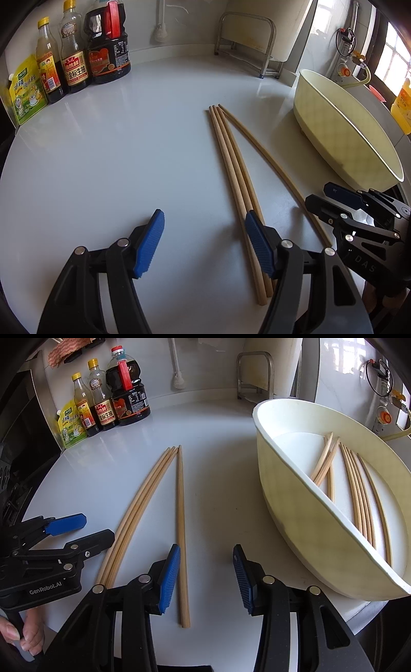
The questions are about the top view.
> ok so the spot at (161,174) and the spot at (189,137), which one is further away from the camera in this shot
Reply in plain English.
Of the spot at (161,174) and the spot at (189,137), the one sitting further away is the spot at (189,137).
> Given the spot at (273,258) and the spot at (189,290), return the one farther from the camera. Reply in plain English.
Checking the spot at (273,258) against the spot at (189,290), the farther from the camera turns out to be the spot at (189,290).
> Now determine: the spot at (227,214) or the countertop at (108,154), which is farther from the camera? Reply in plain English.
Of the spot at (227,214) and the countertop at (108,154), the more distant from the viewpoint is the countertop at (108,154).
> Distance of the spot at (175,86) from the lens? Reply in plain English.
Measured from the camera, the spot at (175,86) is 25.4cm away.
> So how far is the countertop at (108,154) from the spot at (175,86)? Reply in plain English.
Going straight from the countertop at (108,154) to the spot at (175,86) covers 17.7cm.
